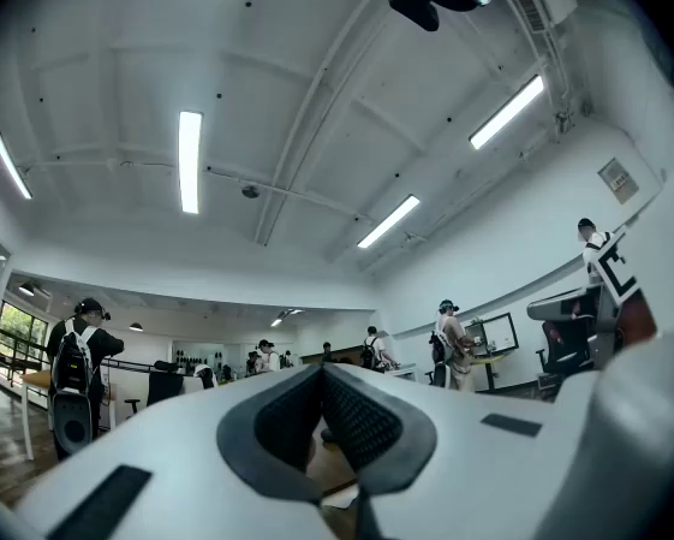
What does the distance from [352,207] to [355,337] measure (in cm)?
367.0

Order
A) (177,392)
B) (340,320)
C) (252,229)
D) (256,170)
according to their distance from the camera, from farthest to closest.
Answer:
(340,320)
(252,229)
(256,170)
(177,392)

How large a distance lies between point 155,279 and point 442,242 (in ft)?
16.798

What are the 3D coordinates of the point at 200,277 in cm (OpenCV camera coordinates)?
(-225.1, 10.9, 252.1)

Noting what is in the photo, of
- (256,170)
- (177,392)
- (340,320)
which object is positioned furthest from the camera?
(340,320)

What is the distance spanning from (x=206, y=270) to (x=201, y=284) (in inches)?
10.92

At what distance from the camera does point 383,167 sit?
2473 millimetres

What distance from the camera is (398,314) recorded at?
3.975 m

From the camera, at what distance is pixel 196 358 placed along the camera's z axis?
158.30 inches

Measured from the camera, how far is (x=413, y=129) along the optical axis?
1965 mm

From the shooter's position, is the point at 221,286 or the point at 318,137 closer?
the point at 318,137

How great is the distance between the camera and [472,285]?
9.130 feet

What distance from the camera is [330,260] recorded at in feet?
13.695

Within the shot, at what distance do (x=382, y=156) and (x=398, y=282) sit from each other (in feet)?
8.830

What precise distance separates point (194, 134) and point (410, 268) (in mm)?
4123

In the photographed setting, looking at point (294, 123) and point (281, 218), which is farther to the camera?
point (281, 218)

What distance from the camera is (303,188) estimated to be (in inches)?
97.64

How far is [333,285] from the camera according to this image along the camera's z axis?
396.0 cm

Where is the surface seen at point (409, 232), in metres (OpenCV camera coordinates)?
(1.328, -0.685, 3.232)

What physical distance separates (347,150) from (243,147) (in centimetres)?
138.3

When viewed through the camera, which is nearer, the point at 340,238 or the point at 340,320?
the point at 340,238

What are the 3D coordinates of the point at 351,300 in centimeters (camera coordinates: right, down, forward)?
(32.8, 67.5, 405.0)

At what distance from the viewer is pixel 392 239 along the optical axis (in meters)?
3.798
